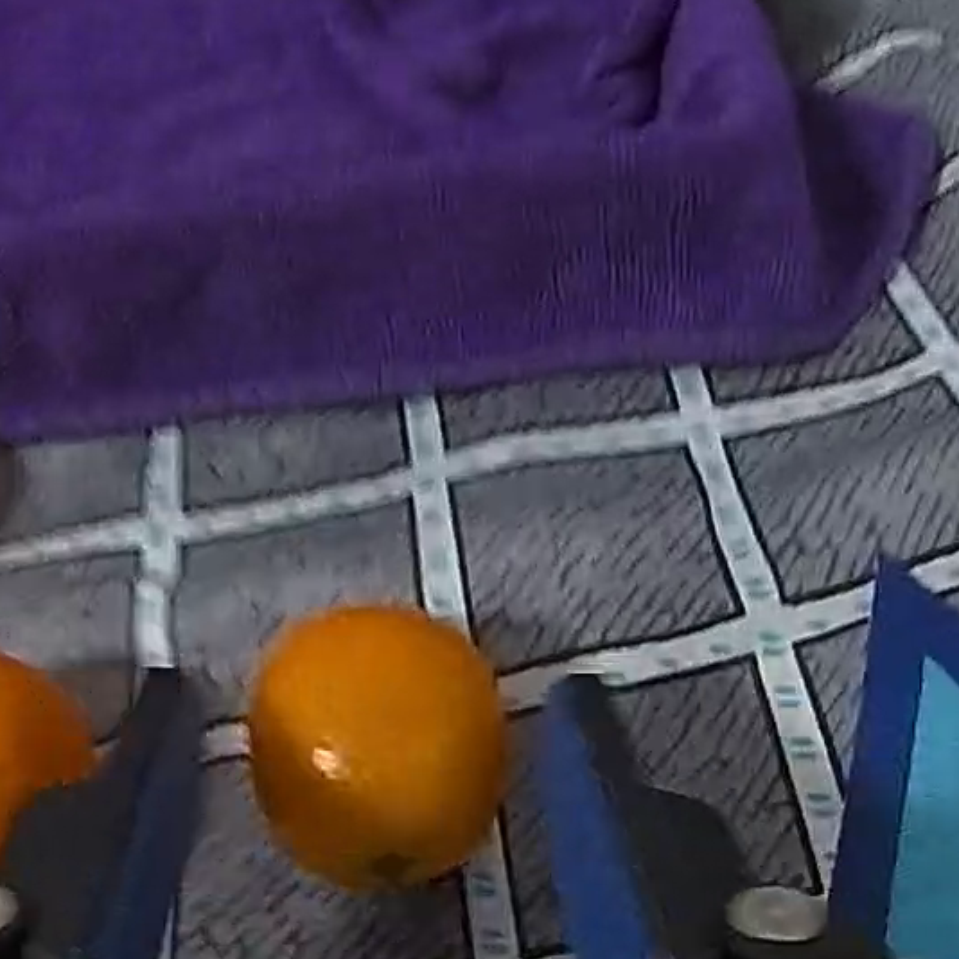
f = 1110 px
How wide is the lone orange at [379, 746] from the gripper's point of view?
About 2.9 cm, judging by the image.
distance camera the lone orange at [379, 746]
Approximately 11.2 cm.
